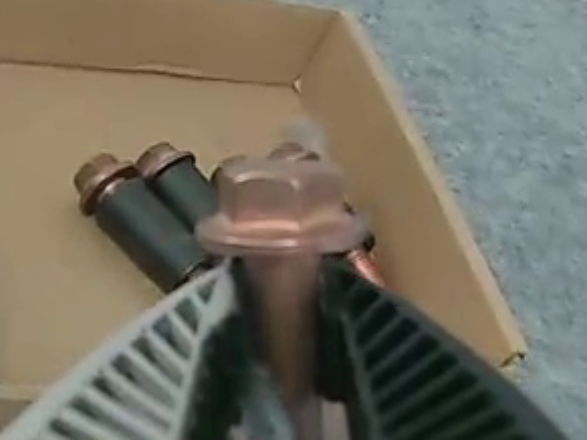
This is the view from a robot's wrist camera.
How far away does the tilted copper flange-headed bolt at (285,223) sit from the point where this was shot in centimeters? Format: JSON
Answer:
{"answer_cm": 11.7}
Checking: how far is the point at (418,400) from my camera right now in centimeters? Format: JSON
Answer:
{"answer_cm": 9.9}
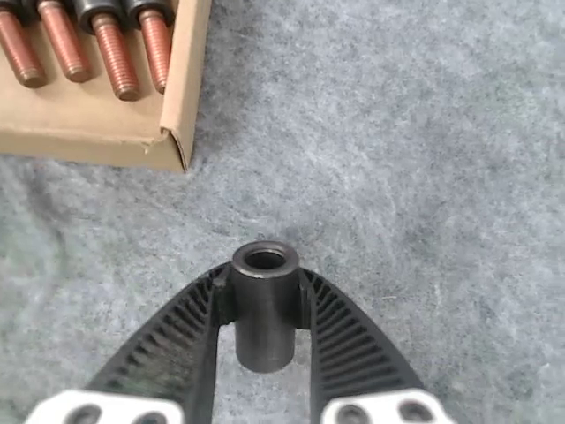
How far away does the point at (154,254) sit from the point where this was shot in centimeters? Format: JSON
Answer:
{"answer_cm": 15.0}
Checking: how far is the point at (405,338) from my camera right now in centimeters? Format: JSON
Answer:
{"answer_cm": 15.0}
